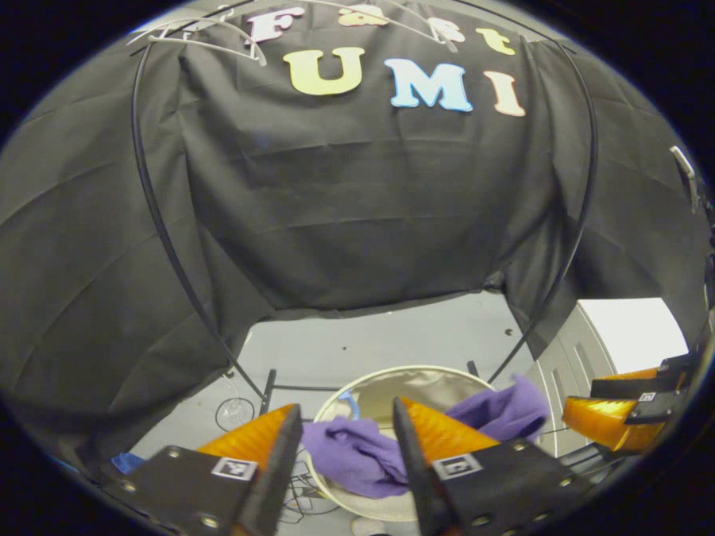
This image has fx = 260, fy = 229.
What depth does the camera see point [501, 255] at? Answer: ~41.9 in
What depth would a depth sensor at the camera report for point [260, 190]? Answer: ~34.1 in
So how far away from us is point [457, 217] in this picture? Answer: ~37.2 in
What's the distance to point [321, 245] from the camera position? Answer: ~40.0 in
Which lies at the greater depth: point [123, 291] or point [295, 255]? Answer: point [295, 255]
